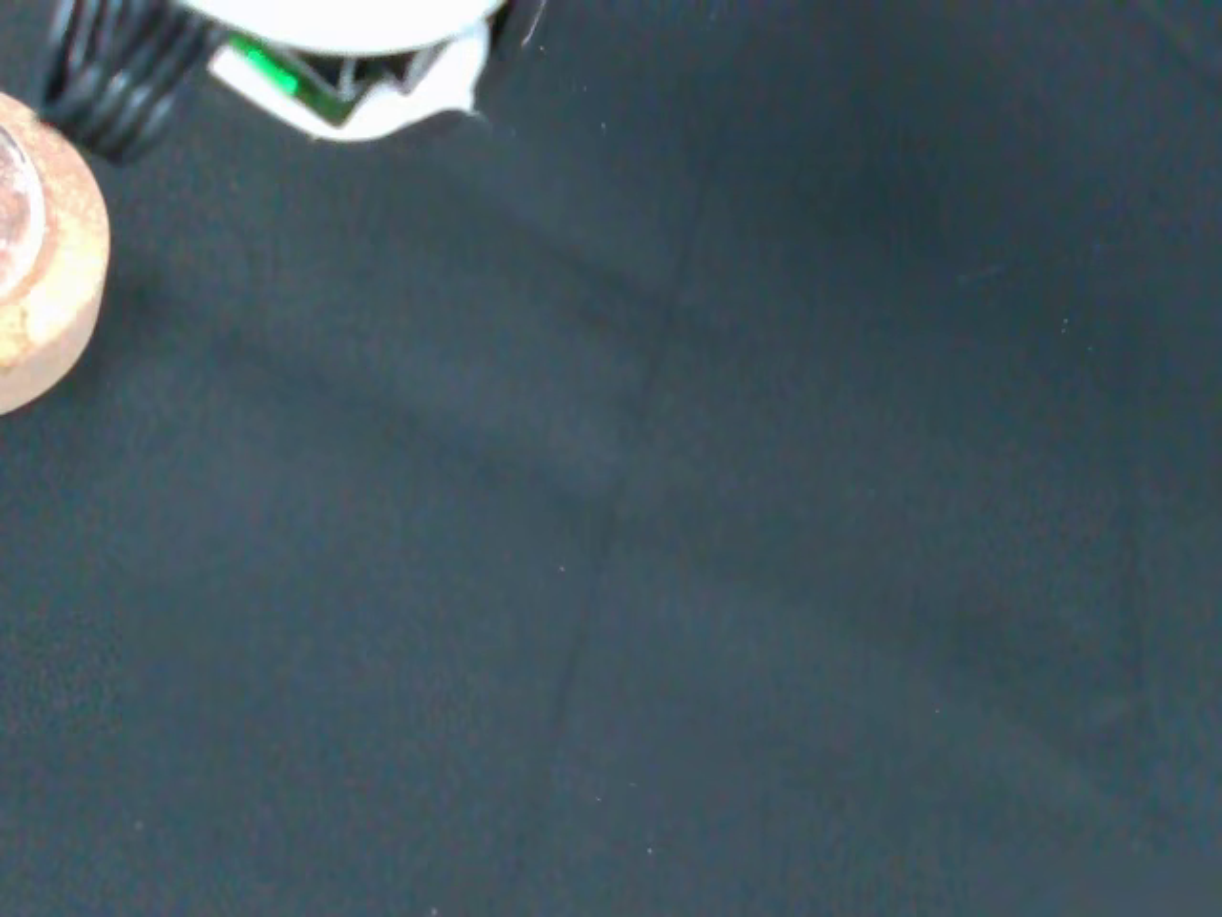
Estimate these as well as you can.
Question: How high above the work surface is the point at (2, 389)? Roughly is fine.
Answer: 18 millimeters

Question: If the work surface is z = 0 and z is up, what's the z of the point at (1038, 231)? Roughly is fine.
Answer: 0 millimeters

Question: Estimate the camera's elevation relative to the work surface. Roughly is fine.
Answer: 292 millimeters

